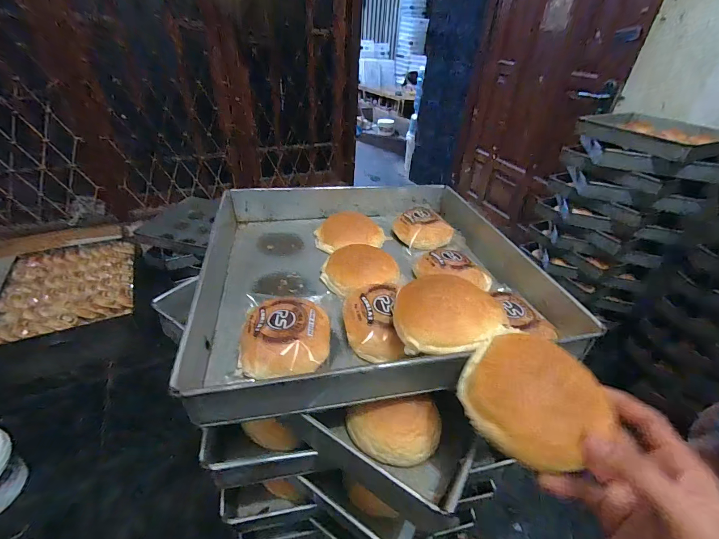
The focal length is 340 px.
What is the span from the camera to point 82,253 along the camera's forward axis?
1.614 meters

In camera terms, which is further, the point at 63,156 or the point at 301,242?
the point at 63,156

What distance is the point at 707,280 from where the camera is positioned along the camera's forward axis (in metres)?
1.179

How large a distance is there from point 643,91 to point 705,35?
25.3cm

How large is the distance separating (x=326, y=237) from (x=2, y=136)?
1.657 metres

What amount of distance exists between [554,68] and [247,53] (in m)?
1.613

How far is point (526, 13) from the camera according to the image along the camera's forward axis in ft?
6.374

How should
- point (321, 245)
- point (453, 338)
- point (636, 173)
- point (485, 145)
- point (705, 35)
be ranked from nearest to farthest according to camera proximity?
1. point (453, 338)
2. point (321, 245)
3. point (636, 173)
4. point (705, 35)
5. point (485, 145)

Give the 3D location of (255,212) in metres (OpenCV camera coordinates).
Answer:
(-0.186, -0.103, 0.606)

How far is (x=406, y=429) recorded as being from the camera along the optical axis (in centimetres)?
34.3

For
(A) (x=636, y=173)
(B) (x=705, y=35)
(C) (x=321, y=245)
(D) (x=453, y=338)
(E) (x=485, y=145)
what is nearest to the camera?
(D) (x=453, y=338)

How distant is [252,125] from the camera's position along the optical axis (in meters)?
1.804

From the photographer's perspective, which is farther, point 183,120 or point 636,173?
point 183,120

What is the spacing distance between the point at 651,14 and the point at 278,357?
2036mm

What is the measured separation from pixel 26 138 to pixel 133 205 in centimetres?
45.0

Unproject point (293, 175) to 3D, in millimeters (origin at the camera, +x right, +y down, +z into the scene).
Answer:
(-394, -558, 2008)

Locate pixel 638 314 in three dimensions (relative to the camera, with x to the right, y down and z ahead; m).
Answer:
(1.165, 0.188, 1.416)

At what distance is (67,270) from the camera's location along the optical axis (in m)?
1.490

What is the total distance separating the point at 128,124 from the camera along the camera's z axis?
163.0 centimetres

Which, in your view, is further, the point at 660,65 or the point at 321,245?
the point at 660,65

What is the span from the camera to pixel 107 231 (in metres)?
1.694

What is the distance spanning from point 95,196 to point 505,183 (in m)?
2.313

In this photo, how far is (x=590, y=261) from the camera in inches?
57.39
